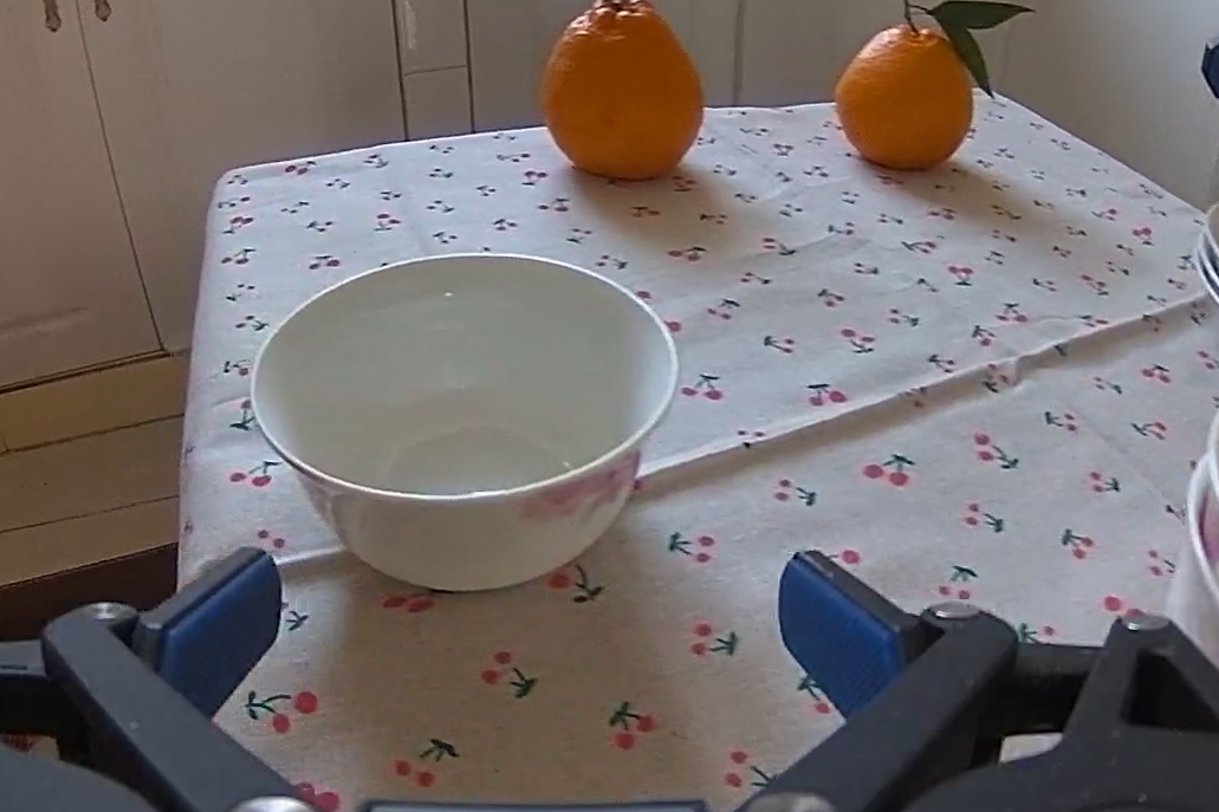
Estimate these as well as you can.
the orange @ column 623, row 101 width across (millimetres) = 80
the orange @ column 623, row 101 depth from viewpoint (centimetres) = 41.0
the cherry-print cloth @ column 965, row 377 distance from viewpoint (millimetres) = 296
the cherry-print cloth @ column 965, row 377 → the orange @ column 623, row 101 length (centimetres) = 20.7
